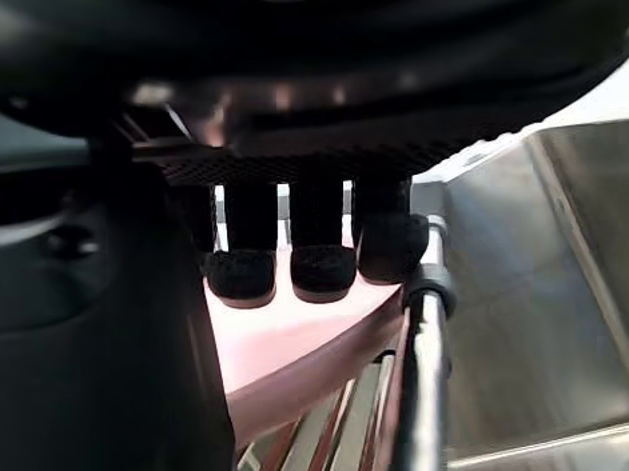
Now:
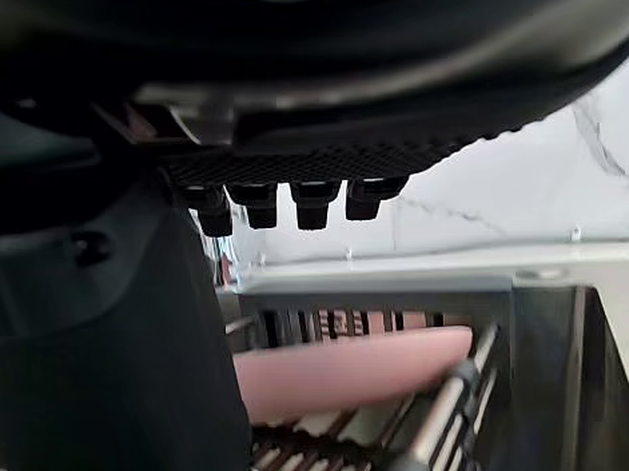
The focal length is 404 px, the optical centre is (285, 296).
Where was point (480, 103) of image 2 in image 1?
on the gripper
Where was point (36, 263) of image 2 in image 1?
on the gripper
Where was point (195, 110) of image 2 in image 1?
on the gripper
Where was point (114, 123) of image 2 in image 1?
on the gripper
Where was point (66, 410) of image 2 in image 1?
on the gripper
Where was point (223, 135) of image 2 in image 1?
on the gripper
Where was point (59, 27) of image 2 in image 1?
on the gripper
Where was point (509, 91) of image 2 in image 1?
on the gripper
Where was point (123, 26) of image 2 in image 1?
on the gripper
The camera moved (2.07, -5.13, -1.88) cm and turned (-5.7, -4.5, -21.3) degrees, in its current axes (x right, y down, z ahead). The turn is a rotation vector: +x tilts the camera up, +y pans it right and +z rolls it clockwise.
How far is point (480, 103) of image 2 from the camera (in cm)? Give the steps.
Same point in image 1: it moves with the camera, so can't triangulate
Depth by eye ~ 5.4 cm
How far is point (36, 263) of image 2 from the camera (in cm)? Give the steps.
Same point in image 1: it moves with the camera, so can't triangulate
Depth by eye ~ 4.2 cm
